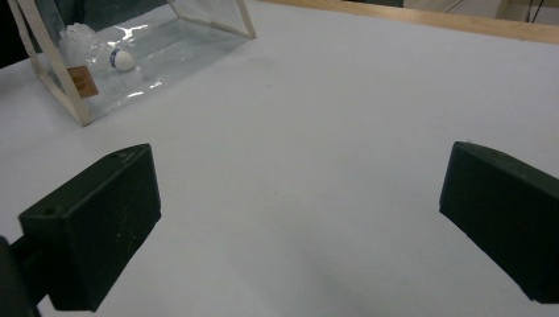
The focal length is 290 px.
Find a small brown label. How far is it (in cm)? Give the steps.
Position in the image: (78, 81)
Endpoints: (76, 66), (90, 95)
Size in pixels = sqrt((90 - 76)**2 + (95 - 66)**2) = 32 px
Actual size ~ 3.1 cm
Distance = focal length * actual size / size in pixels = 290 * 3.1 / 32 = 28.1 cm
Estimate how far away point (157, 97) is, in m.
0.332
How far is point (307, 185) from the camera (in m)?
0.208
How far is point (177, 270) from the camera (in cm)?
17.7
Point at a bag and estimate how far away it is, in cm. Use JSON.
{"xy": [183, 40], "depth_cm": 44.1}
